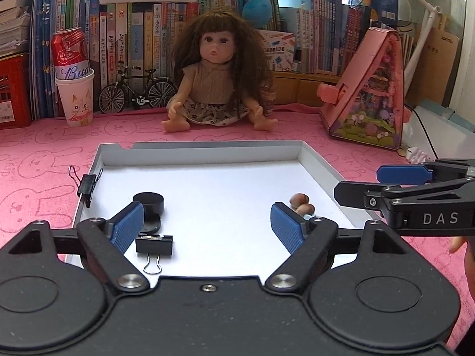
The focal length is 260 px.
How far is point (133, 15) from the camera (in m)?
0.48
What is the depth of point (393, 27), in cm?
61.9
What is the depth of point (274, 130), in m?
0.50
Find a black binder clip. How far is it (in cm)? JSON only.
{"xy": [85, 185], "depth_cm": 24.1}
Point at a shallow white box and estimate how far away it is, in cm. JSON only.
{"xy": [221, 190], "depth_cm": 31.3}
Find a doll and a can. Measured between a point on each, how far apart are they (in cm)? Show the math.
Doll: at (223, 77), depth ≈ 47.7 cm
Can: at (68, 45), depth ≈ 36.8 cm
Difference in the image plane ≈ 26.6 cm
Depth difference = 47.7 - 36.8 = 10.9 cm
Distance = sqrt(difference in the image plane^2 + depth difference^2) = sqrt(26.6^2 + 10.9^2) = 28.7 cm
